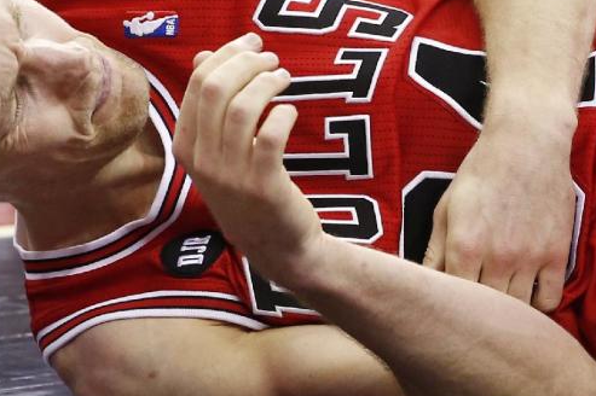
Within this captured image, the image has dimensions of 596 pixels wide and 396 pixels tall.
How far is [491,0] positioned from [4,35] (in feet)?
1.63

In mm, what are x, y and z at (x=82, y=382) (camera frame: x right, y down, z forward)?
(-186, 160, 3017)

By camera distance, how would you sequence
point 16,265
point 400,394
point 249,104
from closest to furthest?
1. point 249,104
2. point 400,394
3. point 16,265

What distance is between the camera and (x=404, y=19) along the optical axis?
3176mm

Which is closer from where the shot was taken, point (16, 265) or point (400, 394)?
point (400, 394)

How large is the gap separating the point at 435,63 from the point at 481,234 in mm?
282

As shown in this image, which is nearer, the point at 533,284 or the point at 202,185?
the point at 202,185

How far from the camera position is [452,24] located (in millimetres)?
3212

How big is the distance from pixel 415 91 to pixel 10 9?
365 millimetres

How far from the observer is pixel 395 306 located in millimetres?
2630

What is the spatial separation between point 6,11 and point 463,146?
418 millimetres

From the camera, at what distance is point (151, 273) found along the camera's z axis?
3038mm

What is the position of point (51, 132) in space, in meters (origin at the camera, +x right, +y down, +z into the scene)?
(-0.21, -0.06, 2.91)

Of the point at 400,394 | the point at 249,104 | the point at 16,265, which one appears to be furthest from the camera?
the point at 16,265

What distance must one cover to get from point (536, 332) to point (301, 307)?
10.2 inches

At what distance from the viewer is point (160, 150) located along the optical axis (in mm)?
3150

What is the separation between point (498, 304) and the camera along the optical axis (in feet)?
9.15

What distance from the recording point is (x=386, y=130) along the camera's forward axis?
301cm

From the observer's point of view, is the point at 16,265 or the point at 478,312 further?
the point at 16,265

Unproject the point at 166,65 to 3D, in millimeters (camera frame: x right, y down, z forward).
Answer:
(-119, -120, 3153)

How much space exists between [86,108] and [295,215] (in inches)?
21.5

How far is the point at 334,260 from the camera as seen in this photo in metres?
2.56

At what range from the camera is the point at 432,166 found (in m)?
3.02
